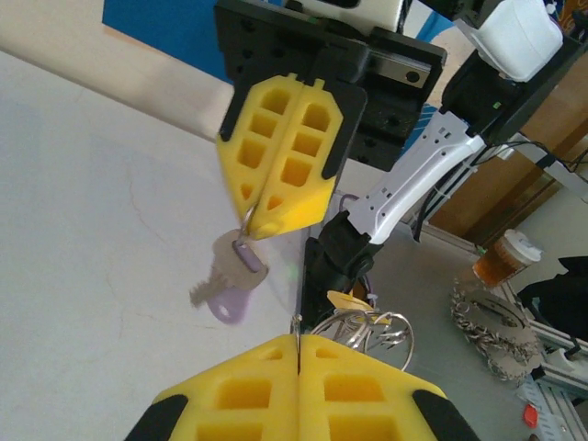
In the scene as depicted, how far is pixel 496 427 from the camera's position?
568 millimetres

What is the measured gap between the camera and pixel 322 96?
14.1cm

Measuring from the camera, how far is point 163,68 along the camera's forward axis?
0.725 meters

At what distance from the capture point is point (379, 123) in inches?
7.03

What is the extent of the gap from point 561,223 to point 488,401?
212.1 centimetres

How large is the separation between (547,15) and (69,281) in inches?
23.28

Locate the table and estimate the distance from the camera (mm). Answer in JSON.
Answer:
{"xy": [92, 184], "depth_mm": 563}

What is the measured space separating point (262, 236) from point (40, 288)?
1.324ft

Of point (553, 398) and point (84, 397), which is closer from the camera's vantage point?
point (84, 397)

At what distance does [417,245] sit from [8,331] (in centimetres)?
76.3

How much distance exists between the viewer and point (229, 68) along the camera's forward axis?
0.179 metres

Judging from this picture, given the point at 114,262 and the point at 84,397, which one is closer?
the point at 84,397

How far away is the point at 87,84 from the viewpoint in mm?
754

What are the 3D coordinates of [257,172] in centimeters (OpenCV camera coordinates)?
(-1.4, -1.8, 14.0)

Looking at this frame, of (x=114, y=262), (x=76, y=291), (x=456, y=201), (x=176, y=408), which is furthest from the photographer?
(x=456, y=201)

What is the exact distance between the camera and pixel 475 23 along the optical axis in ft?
0.776

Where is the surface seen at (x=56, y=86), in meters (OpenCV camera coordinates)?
(-0.460, -0.257, 0.691)

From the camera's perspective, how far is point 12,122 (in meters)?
0.580

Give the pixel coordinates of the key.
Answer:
(228, 286)

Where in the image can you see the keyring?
(367, 329)
